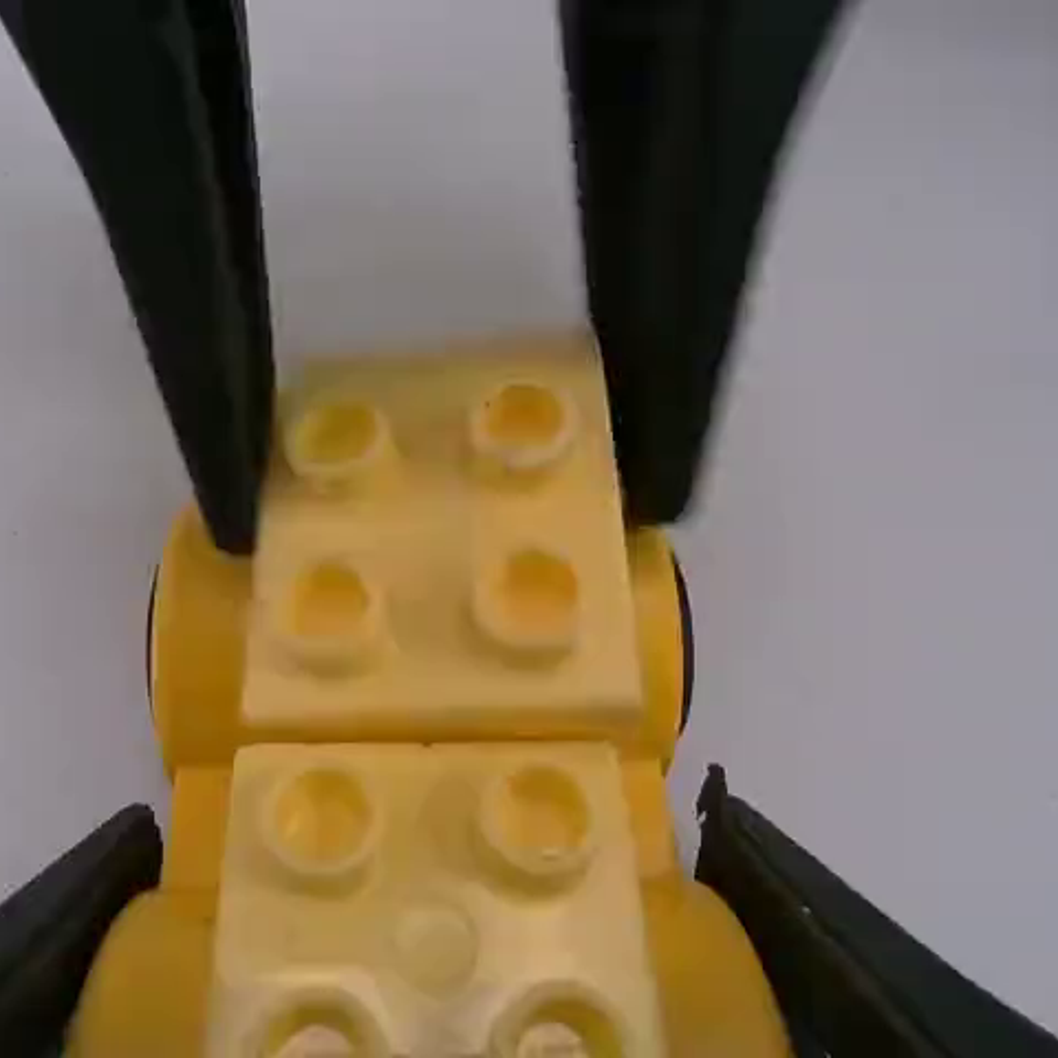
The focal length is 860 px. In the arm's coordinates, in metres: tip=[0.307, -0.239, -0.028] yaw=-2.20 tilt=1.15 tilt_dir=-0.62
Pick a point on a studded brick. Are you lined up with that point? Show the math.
Studded brick: at (444, 532)
Spot straight below the gripper: (433, 849)
Gap right in the image ≈ 0.002 m
Gap up in the image ≈ 0.014 m
Image right, in the arm's axes = (cos(yaw), sin(yaw)) = (cos(-2.20), sin(-2.20)) = (-0.589, -0.808)
Image up, in the arm's axes = (-sin(yaw), cos(yaw)) = (0.808, -0.589)
Move = gap right × image right + gap up × image up = 0.002 × (-0.589, -0.808) + 0.014 × (0.808, -0.589) = (0.010, -0.010) m
Target = tip + move = (0.307, -0.239) + (0.010, -0.010) = (0.317, -0.249) m
Distance to move = √(0.010² + (-0.010)²) = 0.014 m
Lined up (within 0.02 m)? 0.014 < 0.02, so yes
